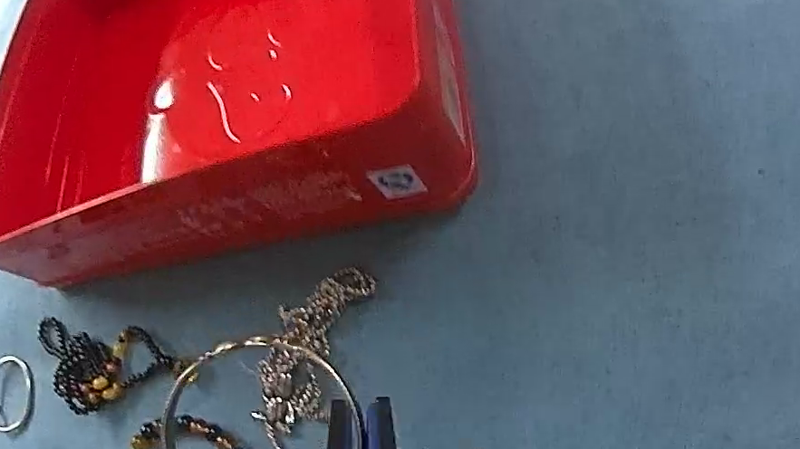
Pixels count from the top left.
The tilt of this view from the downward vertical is 27 deg.
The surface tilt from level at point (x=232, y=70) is 1 deg.
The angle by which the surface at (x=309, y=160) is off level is 90 deg.
